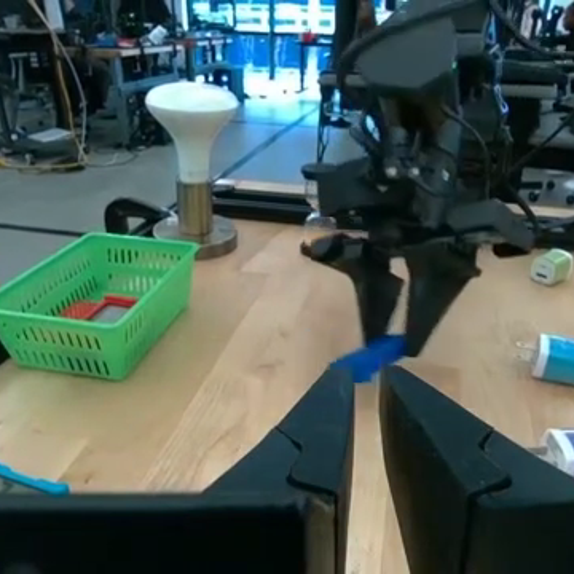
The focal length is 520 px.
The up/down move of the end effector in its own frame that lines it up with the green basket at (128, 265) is 0.084 m down.
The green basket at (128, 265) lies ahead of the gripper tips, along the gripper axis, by 0.359 m.
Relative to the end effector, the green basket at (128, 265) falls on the left.
